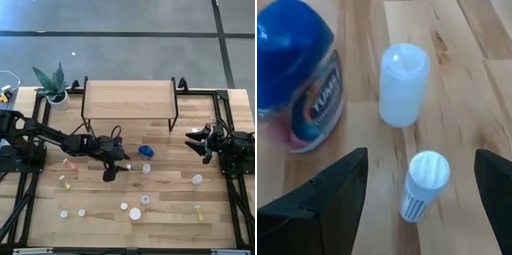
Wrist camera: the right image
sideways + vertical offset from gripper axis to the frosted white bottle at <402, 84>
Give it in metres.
0.011 meters left, 0.018 meters up
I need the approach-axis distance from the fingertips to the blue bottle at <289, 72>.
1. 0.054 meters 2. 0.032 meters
2
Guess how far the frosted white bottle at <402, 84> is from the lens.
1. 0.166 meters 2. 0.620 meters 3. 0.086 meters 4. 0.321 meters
1
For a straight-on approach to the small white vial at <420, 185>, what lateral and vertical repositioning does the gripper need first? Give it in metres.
0.003 meters left, 0.010 meters down
